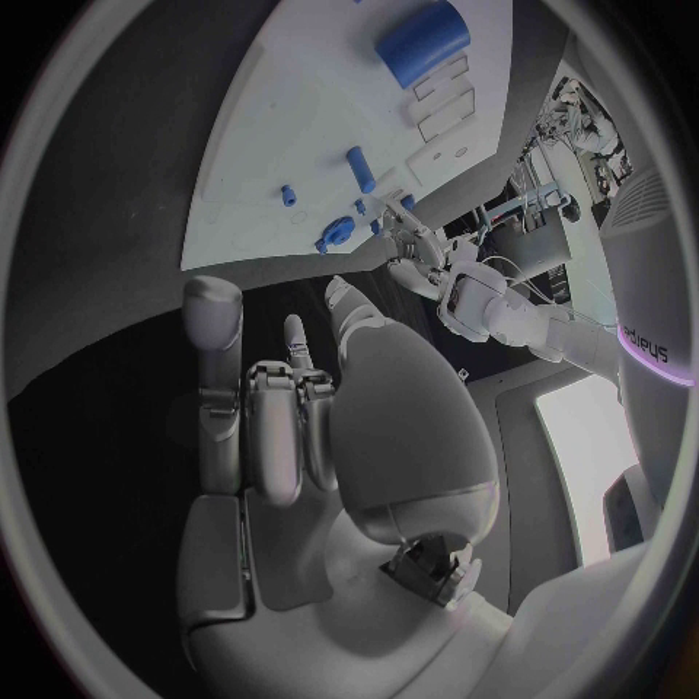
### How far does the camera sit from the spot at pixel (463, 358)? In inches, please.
around 104.1 in

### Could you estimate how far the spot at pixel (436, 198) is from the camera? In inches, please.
around 15.0 in

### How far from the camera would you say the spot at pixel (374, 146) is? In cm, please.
around 16.1 cm

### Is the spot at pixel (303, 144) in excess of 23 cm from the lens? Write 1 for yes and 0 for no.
0

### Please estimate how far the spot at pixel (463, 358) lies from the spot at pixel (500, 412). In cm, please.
around 99.5 cm

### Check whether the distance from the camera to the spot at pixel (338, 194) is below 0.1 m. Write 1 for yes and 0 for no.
0

